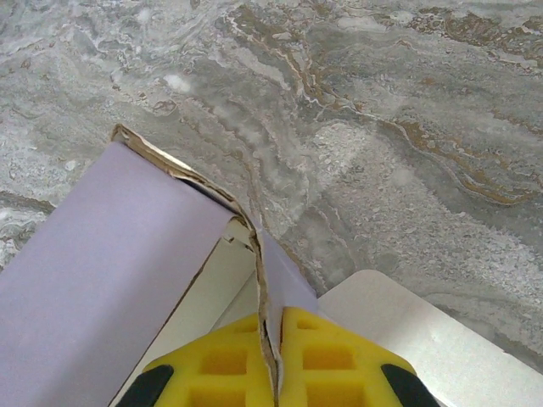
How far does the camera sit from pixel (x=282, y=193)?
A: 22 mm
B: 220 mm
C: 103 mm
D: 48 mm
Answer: B
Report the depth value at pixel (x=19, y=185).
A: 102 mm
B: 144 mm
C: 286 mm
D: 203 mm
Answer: C
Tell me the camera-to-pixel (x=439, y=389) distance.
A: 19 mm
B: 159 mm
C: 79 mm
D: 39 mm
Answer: B
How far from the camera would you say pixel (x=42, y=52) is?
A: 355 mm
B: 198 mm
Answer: A
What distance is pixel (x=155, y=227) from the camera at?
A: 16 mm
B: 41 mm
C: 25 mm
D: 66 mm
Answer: D
